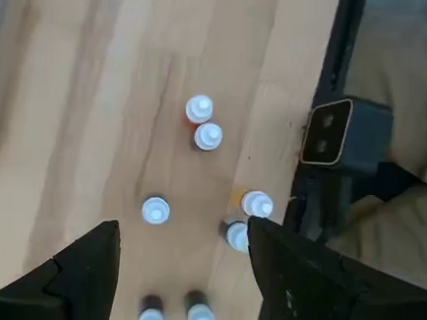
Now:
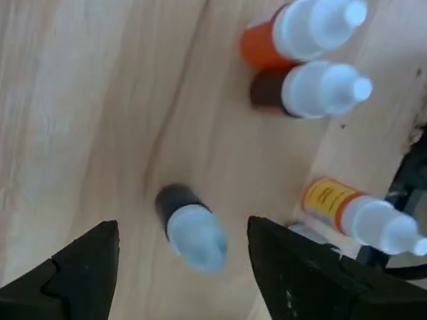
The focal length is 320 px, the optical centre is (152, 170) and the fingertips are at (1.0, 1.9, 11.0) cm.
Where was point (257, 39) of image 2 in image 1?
[184, 114]
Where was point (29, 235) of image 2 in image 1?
[75, 224]
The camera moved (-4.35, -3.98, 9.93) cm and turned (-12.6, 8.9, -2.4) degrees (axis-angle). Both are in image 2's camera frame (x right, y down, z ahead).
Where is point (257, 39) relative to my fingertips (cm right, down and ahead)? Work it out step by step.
In image 1: (184, 114)
Lens distortion: small
Without the rotation = (184, 114) rotated by (12.6, -8.9, 2.4) degrees = (138, 38)
Shift in x = 138 - 257 = -119 px
Pixels from centre = 138 - 152 = -14 px
Depth = (focal length * move right - pixels from centre * move ahead) / shift = (320 * (-4.35) - (-14) * 9.93) / (-119) = (-1392 - (-139.02)) / (-119) = -1252.98 / (-119) = 10.5 cm
Right of the camera = (x - centre x) * depth / focal length = (257 - 152) * 10.5 / 320 = 3.4 cm
Down from the camera = (y - centre y) * depth / focal length = (39 - 170) * 10.5 / 320 = -4.3 cm
Offset = (right, down, depth) - fingertips = (3.4, -4.3, 10.5) - (1.0, 1.9, 11.0) = (2.4, -6.2, -0.5) cm
Between the fingers? no
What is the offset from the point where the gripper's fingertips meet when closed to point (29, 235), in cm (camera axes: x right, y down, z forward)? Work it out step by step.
In image 1: (75, 224)
Lens distortion: small
Without the rotation = (75, 224) rotated by (12.6, -8.9, 2.4) degrees = (20, 149)
Shift in y = 149 - 235 = -86 px
Pixels from centre = 149 - 170 = -21 px
Depth = (focal length * move down - pixels from centre * move ahead) / shift = (320 * (-3.98) - (-21) * 9.93) / (-86) = (-1273.6 - (-208.53)) / (-86) = -1065.07 / (-86) = 12.4 cm
Right of the camera = (x - centre x) * depth / focal length = (29 - 152) * 12.4 / 320 = -4.8 cm
Down from the camera = (y - centre y) * depth / focal length = (235 - 170) * 12.4 / 320 = 2.5 cm
Offset = (right, down, depth) - fingertips = (-4.8, 2.5, 12.4) - (1.0, 1.9, 11.0) = (-5.8, 0.6, 1.4) cm
Between the fingers? no
